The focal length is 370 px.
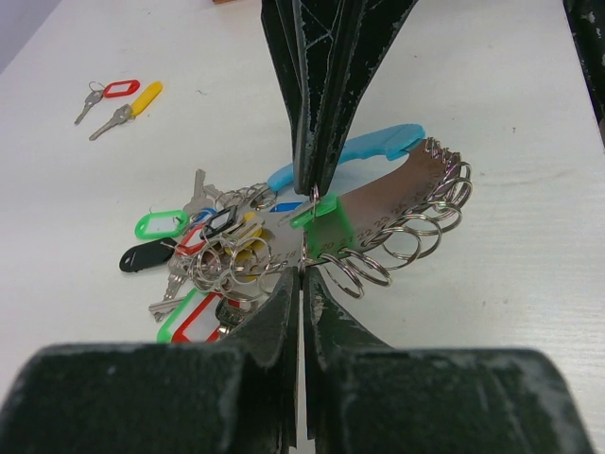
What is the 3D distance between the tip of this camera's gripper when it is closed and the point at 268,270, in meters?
0.017

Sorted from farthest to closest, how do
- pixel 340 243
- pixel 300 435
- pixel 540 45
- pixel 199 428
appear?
pixel 540 45
pixel 340 243
pixel 300 435
pixel 199 428

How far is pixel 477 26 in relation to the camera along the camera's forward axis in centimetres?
28.8

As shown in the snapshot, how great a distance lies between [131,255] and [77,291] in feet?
0.165

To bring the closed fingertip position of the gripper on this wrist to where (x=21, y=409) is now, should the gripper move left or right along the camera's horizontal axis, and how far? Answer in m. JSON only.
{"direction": "left", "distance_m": 0.021}

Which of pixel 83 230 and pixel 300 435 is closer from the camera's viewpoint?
pixel 300 435

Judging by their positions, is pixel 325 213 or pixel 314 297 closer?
pixel 314 297

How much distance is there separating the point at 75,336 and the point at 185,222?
10.7 cm

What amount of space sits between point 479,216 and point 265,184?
142mm

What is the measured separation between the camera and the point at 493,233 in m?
0.201

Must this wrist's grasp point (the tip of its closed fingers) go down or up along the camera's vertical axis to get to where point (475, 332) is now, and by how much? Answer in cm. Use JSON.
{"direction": "down", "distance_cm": 3.2}

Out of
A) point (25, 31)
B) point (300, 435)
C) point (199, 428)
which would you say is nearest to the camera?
point (199, 428)

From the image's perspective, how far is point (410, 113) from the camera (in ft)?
0.860

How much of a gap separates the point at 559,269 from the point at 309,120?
0.150 meters

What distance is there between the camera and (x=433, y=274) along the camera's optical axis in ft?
0.653

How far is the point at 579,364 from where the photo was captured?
0.524 ft

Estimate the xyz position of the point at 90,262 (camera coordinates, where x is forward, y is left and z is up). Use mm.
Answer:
(282, 168, -28)

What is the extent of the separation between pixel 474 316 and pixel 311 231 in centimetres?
9.6

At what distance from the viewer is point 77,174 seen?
1.139 feet

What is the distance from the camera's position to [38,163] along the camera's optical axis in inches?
14.93

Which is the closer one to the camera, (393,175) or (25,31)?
(393,175)

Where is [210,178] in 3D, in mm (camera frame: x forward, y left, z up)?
(290, 77, 38)

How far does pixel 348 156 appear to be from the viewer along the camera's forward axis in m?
0.205

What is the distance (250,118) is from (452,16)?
18.8 centimetres

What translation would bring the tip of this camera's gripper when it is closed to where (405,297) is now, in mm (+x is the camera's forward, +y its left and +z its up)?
(48, -54, -19)

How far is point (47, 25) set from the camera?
58.3 cm

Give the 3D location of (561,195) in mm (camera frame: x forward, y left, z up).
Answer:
(200, -139, 17)
